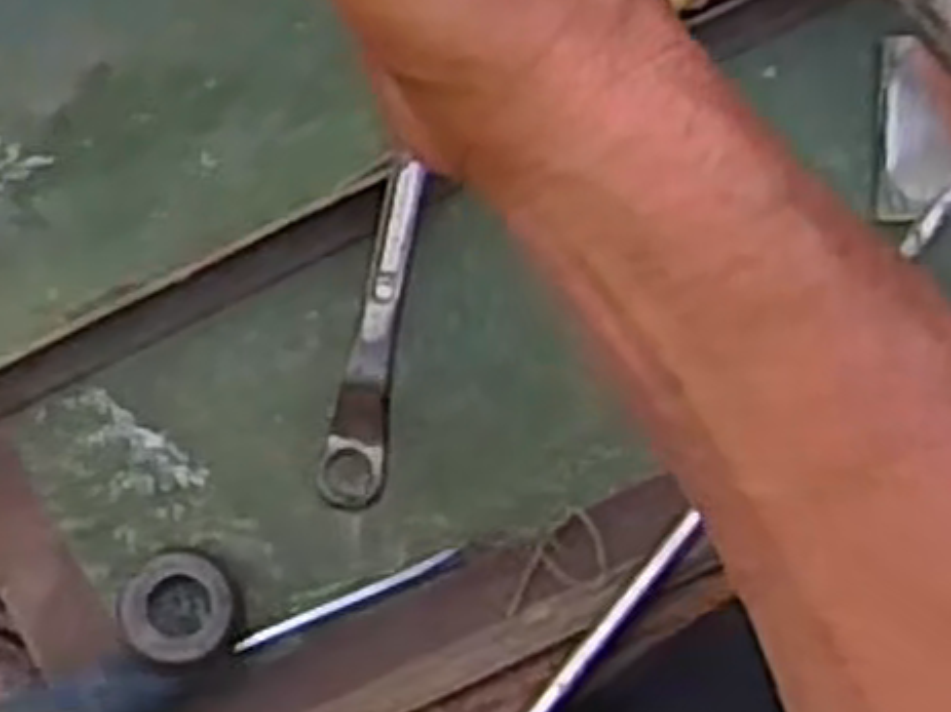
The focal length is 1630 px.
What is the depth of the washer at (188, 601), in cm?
52.7
